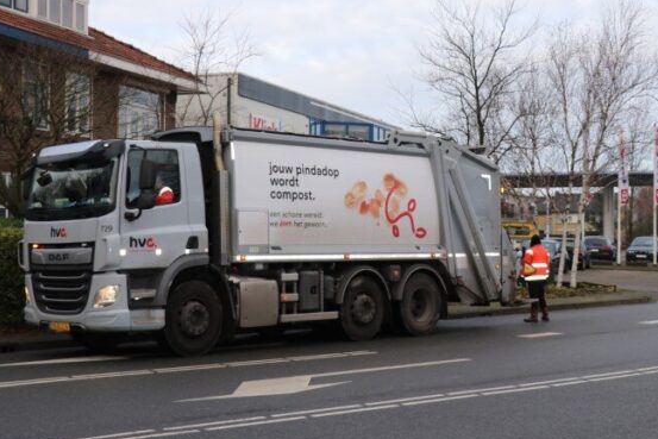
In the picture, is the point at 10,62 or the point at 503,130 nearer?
the point at 10,62

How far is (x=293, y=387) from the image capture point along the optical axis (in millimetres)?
9484

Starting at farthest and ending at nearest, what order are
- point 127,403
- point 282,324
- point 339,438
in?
point 282,324 → point 127,403 → point 339,438

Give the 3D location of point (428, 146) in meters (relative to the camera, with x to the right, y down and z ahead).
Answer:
(1.66, -1.20, 15.33)

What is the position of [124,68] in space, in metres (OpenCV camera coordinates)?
(-5.29, -3.91, 23.80)

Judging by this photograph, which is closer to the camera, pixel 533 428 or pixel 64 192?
pixel 533 428

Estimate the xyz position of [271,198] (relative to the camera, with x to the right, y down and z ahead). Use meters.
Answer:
(-0.80, -0.30, 12.99)

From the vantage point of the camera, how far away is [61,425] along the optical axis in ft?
24.5

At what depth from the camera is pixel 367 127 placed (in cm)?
2505

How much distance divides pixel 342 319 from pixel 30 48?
8.43m

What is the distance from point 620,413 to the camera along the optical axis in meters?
8.29

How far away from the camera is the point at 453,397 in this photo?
8.93 m

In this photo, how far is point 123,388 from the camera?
9388 mm

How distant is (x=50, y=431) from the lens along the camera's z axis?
7224mm

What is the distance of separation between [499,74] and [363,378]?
1625cm

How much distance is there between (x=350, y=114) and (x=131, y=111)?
2895cm

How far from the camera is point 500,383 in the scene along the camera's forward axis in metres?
9.83

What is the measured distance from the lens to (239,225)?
12.5 m

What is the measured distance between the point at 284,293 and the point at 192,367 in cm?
242

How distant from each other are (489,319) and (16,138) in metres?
9.93

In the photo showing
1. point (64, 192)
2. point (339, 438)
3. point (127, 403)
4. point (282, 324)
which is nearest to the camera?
point (339, 438)

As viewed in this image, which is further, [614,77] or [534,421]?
[614,77]

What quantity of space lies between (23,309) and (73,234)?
3.05 m
